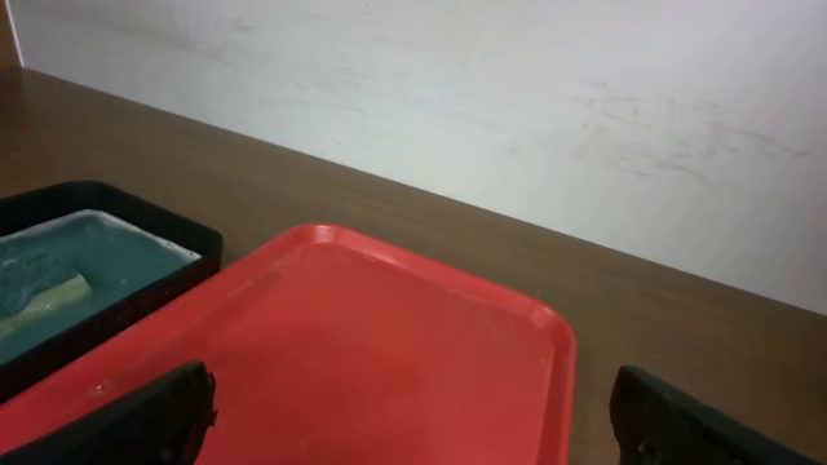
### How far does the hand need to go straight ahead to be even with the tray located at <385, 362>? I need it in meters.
I'd say 0.186 m.

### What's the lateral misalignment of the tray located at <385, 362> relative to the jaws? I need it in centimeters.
2.0 cm left to line up with the tray located at <385, 362>.

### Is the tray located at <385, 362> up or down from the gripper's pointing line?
To aim directly at the tray located at <385, 362>, the end effector must shift, in its own frame, down.

